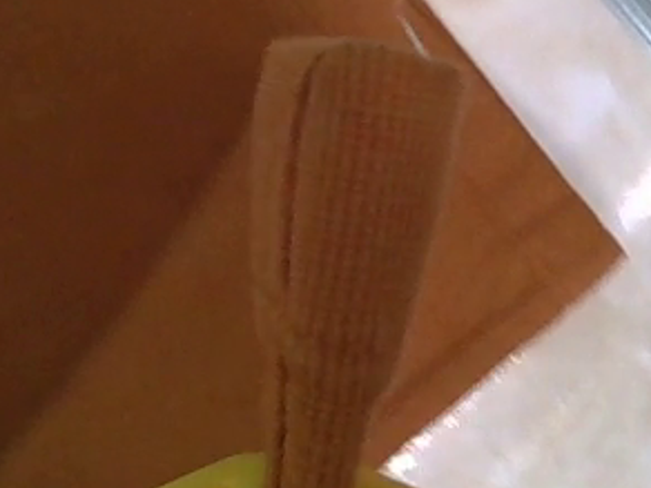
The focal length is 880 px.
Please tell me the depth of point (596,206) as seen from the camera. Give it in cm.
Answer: 24.2 cm from the camera.
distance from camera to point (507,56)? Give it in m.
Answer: Depth: 0.230 m.
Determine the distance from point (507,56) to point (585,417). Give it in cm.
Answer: Straight line: 10.4 cm.
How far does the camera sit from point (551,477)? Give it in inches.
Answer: Estimated at 10.1 in.
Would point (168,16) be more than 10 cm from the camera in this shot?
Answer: Yep
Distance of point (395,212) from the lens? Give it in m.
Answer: Roughly 0.060 m from the viewpoint.
